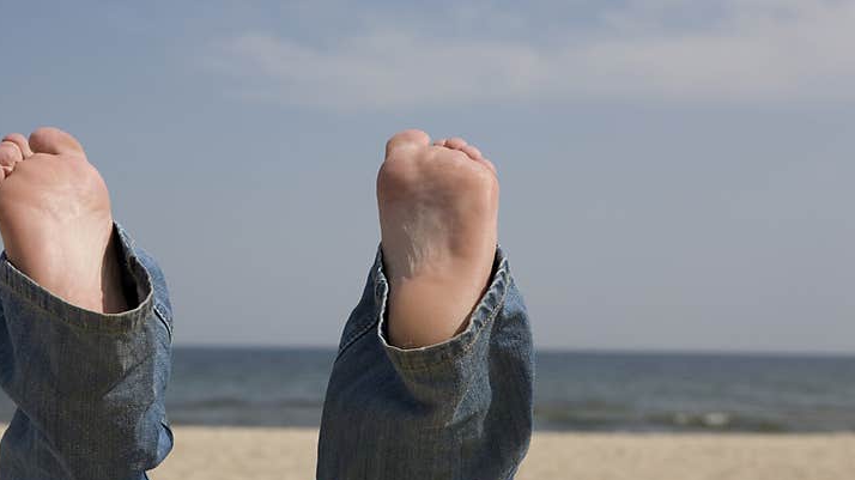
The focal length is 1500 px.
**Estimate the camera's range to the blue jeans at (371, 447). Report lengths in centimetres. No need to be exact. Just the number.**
117

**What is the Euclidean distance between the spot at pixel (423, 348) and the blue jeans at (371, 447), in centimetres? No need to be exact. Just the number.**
11

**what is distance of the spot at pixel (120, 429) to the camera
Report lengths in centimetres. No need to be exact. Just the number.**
115

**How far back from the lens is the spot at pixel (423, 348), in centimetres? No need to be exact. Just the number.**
111

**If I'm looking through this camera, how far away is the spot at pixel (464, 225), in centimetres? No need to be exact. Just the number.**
118

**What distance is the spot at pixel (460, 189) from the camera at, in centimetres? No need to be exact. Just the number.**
120

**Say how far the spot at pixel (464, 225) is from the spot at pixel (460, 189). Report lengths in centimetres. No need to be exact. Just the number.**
3

